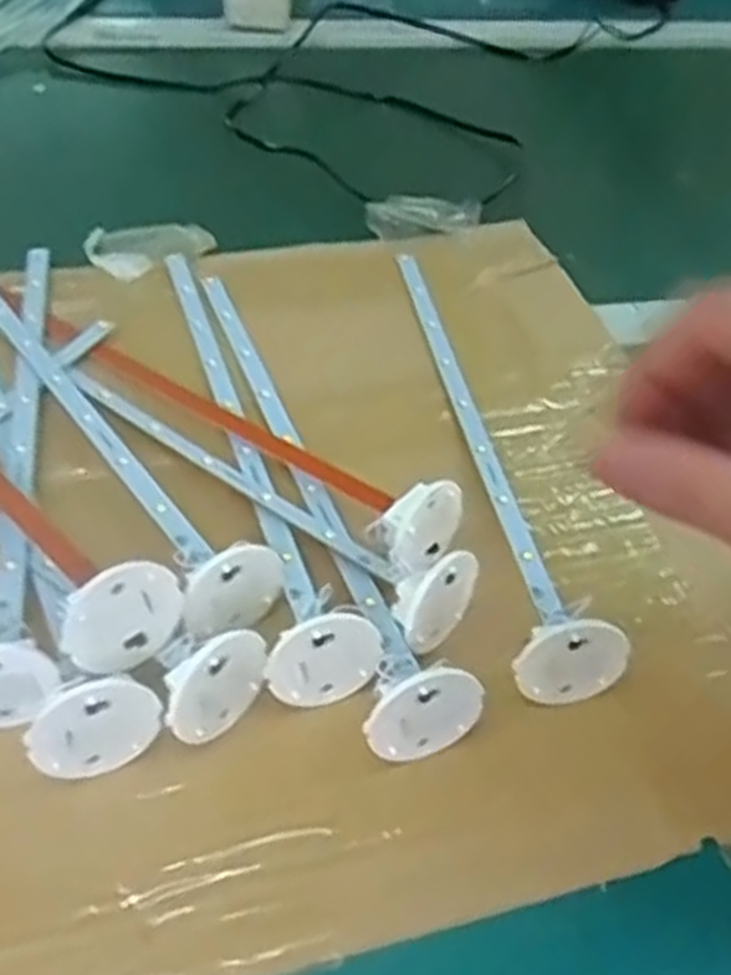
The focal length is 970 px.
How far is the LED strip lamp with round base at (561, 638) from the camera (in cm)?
41.9
